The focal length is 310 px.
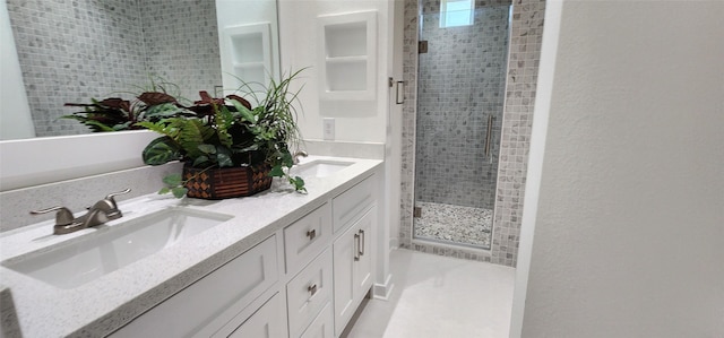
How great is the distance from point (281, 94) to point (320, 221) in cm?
51

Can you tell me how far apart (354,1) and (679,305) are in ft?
5.57

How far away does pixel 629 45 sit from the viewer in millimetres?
600

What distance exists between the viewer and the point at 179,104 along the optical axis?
118 centimetres

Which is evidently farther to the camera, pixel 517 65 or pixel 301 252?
pixel 517 65

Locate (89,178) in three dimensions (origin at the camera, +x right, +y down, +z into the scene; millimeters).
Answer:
(-819, 27, 938)

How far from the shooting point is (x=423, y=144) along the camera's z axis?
10.5ft

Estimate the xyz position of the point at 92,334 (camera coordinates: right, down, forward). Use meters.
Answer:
(-0.41, 0.25, 0.47)

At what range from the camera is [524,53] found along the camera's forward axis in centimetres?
198

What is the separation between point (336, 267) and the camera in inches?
53.1

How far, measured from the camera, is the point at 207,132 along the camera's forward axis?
1058 millimetres

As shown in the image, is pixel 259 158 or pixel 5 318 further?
pixel 259 158

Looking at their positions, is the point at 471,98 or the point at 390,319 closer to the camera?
the point at 390,319

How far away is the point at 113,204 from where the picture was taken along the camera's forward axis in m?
0.89

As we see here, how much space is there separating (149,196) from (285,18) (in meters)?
1.24

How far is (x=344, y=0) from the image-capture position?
1673 millimetres

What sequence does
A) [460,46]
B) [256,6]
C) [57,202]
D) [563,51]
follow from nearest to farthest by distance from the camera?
[563,51] → [57,202] → [256,6] → [460,46]

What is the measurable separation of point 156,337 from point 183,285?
0.10 metres

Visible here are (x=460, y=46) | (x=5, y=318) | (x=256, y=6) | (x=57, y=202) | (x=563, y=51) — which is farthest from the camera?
(x=460, y=46)

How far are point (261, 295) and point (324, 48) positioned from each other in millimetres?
1347

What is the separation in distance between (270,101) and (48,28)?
0.62 meters

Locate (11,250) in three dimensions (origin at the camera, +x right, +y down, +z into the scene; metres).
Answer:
(-0.78, 0.18, 0.69)

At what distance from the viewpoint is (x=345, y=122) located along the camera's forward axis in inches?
71.1
